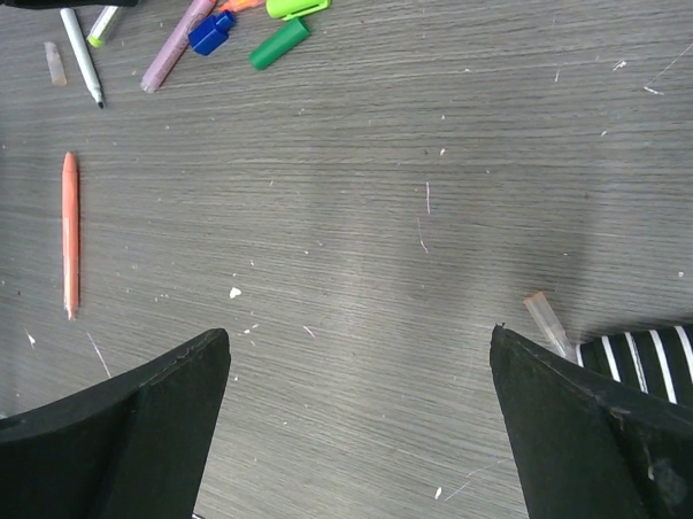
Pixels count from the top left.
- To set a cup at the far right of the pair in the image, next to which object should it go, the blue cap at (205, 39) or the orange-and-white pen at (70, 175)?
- The blue cap
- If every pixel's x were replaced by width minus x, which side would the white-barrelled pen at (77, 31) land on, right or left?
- Right
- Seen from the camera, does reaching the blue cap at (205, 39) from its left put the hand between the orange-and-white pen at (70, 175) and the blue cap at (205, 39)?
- Yes
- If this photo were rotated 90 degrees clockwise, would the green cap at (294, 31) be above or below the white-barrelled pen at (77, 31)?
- Below
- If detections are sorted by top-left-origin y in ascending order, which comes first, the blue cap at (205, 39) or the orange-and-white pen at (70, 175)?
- The blue cap
